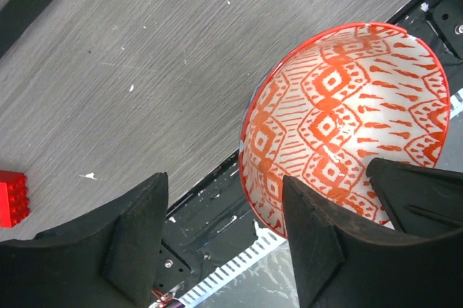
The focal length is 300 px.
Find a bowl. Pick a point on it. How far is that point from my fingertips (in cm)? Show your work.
Where the fingertips would meet: at (223, 180), depth ≈ 14.9 cm
Bowl: at (349, 105), depth ≈ 18.5 cm
Forward = object depth - fingertip depth = 18.5 - 14.9 = 3.6 cm
Right of the fingertips ≈ 7.8 cm
Down from the fingertips ≈ -4.2 cm
Total distance = √(forward² + right² + down²) = √(3.6² + 7.8² + (-4.2)²) = 9.6 cm
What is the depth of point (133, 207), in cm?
9.6
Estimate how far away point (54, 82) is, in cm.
34.5
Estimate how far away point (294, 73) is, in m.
0.164
